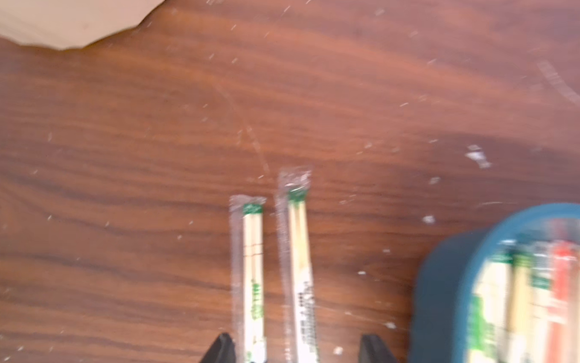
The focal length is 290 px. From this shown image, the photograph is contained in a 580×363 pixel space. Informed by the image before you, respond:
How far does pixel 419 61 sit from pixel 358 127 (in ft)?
0.212

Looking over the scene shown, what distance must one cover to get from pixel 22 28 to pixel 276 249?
0.589 ft

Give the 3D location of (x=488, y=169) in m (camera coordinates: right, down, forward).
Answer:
(0.132, -0.008, 0.189)

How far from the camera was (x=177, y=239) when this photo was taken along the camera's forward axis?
0.172m

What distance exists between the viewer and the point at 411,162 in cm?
18.6

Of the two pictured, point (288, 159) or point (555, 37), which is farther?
point (555, 37)

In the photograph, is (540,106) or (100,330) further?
(540,106)

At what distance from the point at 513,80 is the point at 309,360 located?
0.221 meters

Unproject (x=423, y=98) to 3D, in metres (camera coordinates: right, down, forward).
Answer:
(0.091, -0.052, 0.193)

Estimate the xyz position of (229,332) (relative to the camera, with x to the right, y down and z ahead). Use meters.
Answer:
(-0.034, 0.080, 0.167)

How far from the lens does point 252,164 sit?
0.180 metres

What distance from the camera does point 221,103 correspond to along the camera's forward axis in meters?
0.185

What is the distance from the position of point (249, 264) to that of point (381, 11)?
0.185 metres

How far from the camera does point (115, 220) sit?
0.172 m

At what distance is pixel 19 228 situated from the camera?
0.551ft

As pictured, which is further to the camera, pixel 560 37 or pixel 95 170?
pixel 560 37

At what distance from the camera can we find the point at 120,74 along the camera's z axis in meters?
0.183

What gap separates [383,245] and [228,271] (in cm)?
9.5

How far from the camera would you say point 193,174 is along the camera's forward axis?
0.178 m

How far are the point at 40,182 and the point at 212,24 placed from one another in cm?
13.8

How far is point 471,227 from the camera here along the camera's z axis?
18.2 cm
